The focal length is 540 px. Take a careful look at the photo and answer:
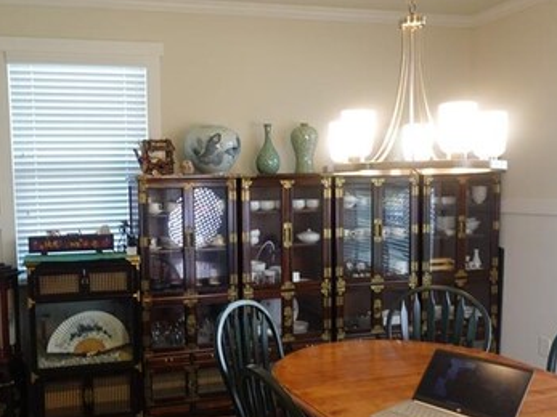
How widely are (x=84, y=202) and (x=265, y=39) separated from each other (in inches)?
68.4

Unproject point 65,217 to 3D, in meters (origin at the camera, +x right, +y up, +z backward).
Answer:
(-1.44, -0.06, -3.50)

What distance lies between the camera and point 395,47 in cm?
437

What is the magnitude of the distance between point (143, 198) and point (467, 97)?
111 inches

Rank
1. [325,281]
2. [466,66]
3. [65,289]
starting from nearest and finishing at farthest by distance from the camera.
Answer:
[65,289]
[325,281]
[466,66]

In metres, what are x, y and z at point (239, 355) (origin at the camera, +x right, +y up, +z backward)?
(-0.18, -0.66, -2.41)

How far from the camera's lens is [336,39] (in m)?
4.21

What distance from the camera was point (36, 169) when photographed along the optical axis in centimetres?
343

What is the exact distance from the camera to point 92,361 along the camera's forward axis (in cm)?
315

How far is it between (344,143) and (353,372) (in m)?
0.90

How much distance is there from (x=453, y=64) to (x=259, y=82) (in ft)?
5.32

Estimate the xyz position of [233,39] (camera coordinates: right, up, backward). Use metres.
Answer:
(-0.33, 1.19, -3.90)

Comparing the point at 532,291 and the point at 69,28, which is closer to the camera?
the point at 69,28

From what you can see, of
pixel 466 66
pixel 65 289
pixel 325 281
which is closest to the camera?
pixel 65 289

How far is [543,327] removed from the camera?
4.06m

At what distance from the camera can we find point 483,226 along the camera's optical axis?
4340mm

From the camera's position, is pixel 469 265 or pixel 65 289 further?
pixel 469 265

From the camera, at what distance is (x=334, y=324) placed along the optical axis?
3.79 meters

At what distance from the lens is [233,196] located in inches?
137

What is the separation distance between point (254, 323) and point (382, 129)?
2.28 metres

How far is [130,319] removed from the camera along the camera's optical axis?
10.9 feet

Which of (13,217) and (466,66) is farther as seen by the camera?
(466,66)

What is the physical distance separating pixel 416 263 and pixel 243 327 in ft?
6.33
